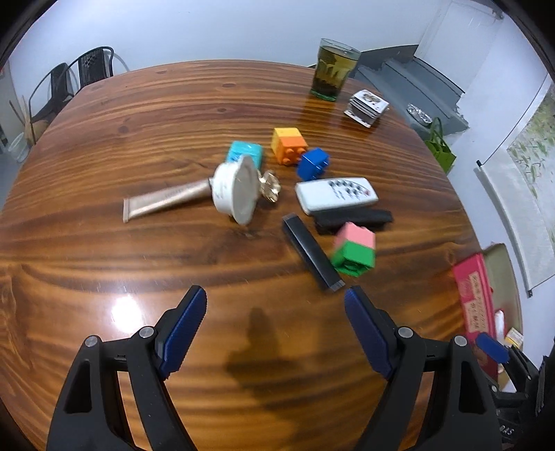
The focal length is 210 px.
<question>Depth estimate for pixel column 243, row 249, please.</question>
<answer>20.1 cm</answer>
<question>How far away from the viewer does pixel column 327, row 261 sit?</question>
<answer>18.8 cm</answer>
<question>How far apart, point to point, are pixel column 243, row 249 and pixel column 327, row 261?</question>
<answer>7.9 cm</answer>
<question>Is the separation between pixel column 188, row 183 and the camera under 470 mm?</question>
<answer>yes</answer>
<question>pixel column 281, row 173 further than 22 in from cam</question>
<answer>no</answer>
